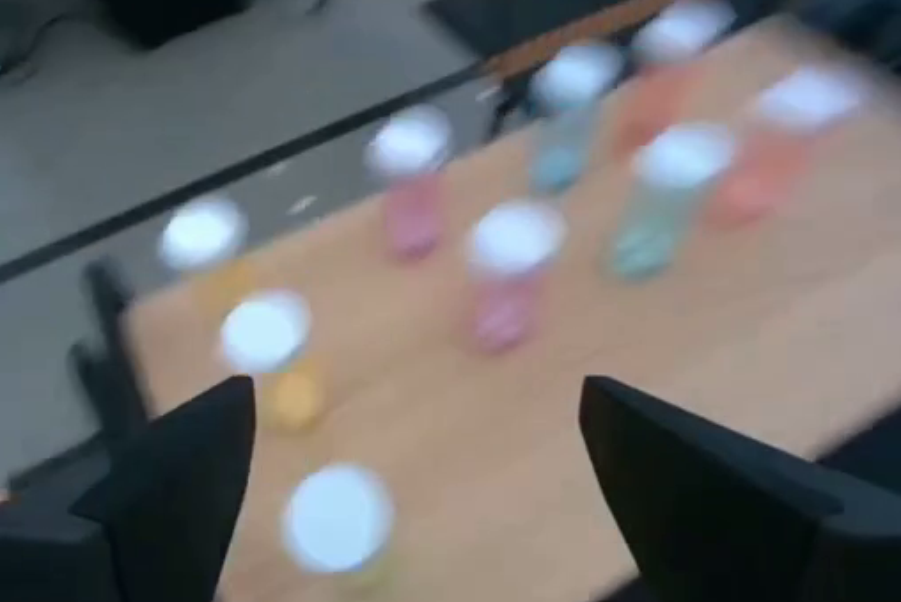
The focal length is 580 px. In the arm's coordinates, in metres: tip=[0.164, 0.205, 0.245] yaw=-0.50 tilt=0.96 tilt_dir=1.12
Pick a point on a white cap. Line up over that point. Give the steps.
White cap: at (339, 506)
Where the gripper would land: (417, 537)
Offset right in the image ≈ -0.021 m
Offset up in the image ≈ -0.005 m, after correcting for the viewing angle (in raw pixels, the point is above the landing spot)
Image right, in the arm's axes = (cos(yaw), sin(yaw)) = (cos(-0.50), sin(-0.50)) = (0.878, -0.479)
Image up, in the arm's axes = (-sin(yaw), cos(yaw)) = (0.479, 0.878)
Move = offset right · image right + offset up · image up = -0.021 · (0.878, -0.479) + (-0.005) · (0.479, 0.878) = (-0.021, 0.006) m
New position = tip + move = (0.164, 0.205) + (-0.021, 0.006) = (0.143, 0.211) m
Length of the move = √((-0.021)² + 0.006²) = 0.022 m
Lined up before moving (within 0.02 m)? 0.022 ≥ 0.02, so no
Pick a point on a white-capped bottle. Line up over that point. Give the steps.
White-capped bottle: at (577, 79)
Where the gripper would land: (417, 537)
Offset right in the image ≈ 0.072 m
Offset up in the image ≈ 0.160 m
Image right, in the arm's axes = (cos(yaw), sin(yaw)) = (cos(-0.50), sin(-0.50)) = (0.878, -0.479)
Image up, in the arm's axes = (-sin(yaw), cos(yaw)) = (0.479, 0.878)
Move = offset right · image right + offset up · image up = 0.072 · (0.878, -0.479) + 0.160 · (0.479, 0.878) = (0.140, 0.106) m
New position = tip + move = (0.164, 0.205) + (0.140, 0.106) = (0.304, 0.311) m
Length of the move = √(0.140² + 0.106²) = 0.176 m
Lined up before moving (within 0.02 m)? 0.176 ≥ 0.02, so no
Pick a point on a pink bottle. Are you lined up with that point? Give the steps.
Pink bottle: at (517, 235)
Where the gripper would land: (417, 537)
Offset right in the image ≈ 0.036 m
Offset up in the image ≈ 0.081 m
Image right, in the arm's axes = (cos(yaw), sin(yaw)) = (cos(-0.50), sin(-0.50)) = (0.878, -0.479)
Image up, in the arm's axes = (-sin(yaw), cos(yaw)) = (0.479, 0.878)
Move = offset right · image right + offset up · image up = 0.036 · (0.878, -0.479) + 0.081 · (0.479, 0.878) = (0.070, 0.054) m
New position = tip + move = (0.164, 0.205) + (0.070, 0.054) = (0.234, 0.259) m
Length of the move = √(0.070² + 0.054²) = 0.088 m
Lined up (within 0.02 m)? 0.088 ≥ 0.02, so no
